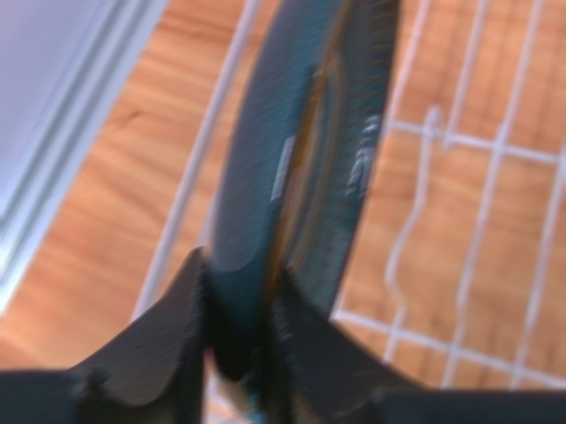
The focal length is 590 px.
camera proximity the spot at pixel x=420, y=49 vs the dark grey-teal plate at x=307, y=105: The dark grey-teal plate at x=307, y=105
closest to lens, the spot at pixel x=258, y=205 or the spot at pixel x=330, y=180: The spot at pixel x=258, y=205
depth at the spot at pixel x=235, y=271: 11.1 cm
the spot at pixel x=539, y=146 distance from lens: 34.3 cm
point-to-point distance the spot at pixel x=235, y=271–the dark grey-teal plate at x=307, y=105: 3.4 cm
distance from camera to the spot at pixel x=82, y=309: 35.2 cm
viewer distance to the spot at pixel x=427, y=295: 33.0 cm
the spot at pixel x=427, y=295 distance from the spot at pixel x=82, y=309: 20.1 cm
